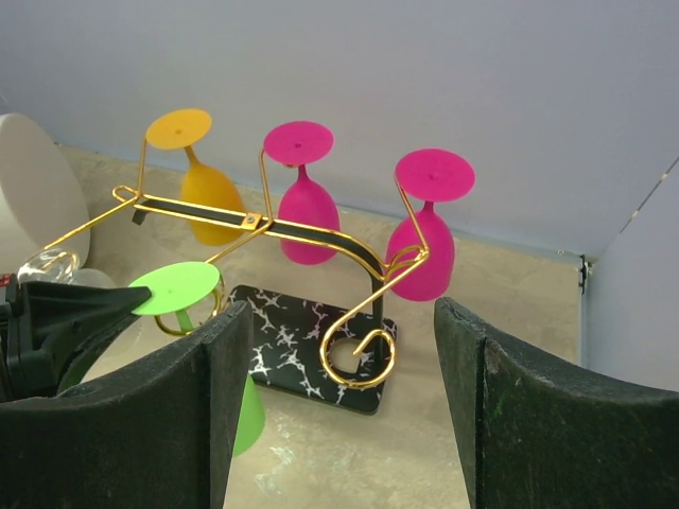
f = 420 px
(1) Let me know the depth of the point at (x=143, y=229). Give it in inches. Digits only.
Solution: 30
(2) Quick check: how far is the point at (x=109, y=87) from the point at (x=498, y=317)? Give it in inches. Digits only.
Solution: 31
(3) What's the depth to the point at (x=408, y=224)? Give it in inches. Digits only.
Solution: 18
